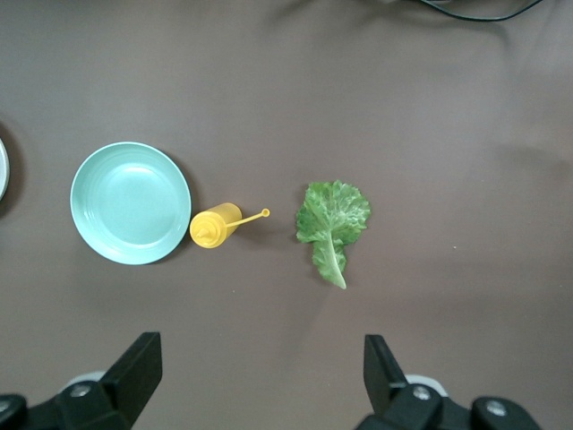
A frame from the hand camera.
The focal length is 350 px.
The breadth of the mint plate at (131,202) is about 199 millimeters.
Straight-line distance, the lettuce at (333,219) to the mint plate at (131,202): 337 millimeters.
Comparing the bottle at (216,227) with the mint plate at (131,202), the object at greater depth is the mint plate.
